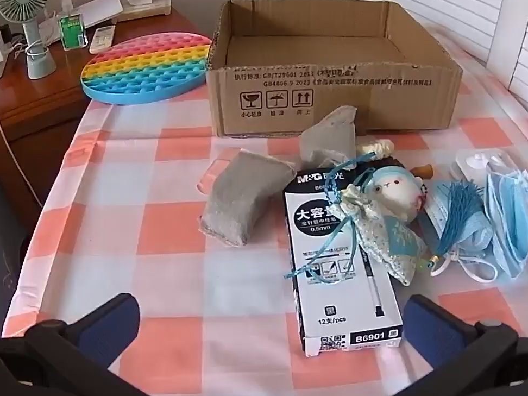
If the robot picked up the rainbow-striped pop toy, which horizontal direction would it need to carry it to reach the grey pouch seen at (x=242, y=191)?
right

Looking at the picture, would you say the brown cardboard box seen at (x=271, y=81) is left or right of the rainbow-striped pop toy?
right

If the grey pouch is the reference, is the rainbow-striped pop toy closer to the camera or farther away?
farther

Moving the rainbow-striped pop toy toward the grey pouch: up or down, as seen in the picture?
down

